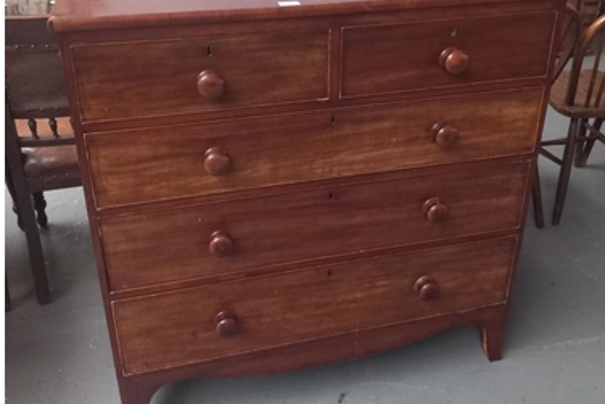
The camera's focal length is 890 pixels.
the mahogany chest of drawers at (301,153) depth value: 6.4 ft
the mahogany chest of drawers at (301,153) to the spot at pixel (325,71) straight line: 0.6 ft
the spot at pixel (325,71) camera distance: 6.2 ft
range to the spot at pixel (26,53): 7.4 ft
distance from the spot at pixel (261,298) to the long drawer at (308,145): 1.3 ft
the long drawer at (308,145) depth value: 6.4 ft
